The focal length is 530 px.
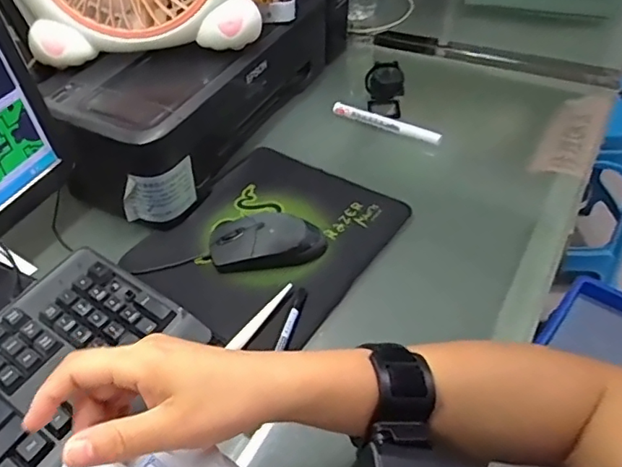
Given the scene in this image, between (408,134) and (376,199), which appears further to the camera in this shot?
(408,134)

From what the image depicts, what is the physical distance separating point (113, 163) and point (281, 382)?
323 mm

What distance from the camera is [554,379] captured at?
0.35 m

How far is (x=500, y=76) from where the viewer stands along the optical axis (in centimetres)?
78.1

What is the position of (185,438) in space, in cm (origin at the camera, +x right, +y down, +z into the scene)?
(-6.7, 10.7, 27.4)

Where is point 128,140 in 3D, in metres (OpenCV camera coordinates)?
(-0.174, -0.088, 0.484)

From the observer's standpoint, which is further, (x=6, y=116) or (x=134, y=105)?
(x=134, y=105)

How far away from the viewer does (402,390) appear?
325 mm

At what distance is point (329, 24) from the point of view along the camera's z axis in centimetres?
77.0

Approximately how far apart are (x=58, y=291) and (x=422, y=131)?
1.482 ft

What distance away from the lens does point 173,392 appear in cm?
28.2

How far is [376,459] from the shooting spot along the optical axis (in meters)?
0.30

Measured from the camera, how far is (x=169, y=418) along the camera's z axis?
0.28 metres

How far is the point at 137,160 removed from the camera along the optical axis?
50.2cm

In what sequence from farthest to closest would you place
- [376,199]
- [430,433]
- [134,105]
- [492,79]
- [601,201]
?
[601,201], [492,79], [376,199], [134,105], [430,433]

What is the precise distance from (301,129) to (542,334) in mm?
798

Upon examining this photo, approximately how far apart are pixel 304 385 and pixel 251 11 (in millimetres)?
416

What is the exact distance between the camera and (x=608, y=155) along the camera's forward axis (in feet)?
4.04

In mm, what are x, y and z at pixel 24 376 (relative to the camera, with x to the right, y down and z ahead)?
(-227, 113, 393)

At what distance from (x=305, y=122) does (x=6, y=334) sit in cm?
54.4

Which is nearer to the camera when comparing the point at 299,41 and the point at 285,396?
the point at 285,396

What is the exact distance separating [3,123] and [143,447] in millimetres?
334

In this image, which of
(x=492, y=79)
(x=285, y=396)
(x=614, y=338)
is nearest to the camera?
(x=285, y=396)
